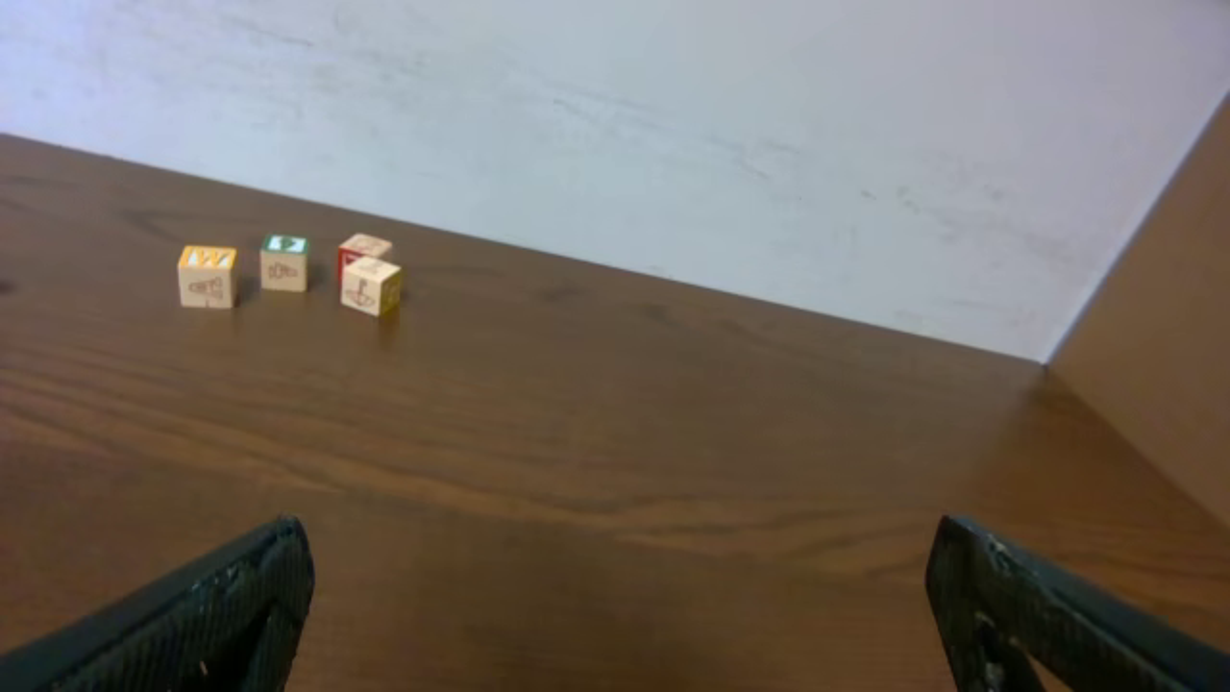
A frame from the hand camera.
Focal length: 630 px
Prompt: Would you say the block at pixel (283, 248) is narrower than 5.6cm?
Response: Yep

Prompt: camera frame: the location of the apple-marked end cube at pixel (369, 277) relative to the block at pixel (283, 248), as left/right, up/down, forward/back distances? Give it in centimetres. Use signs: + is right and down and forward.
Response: (6.0, 2.0, 0.5)

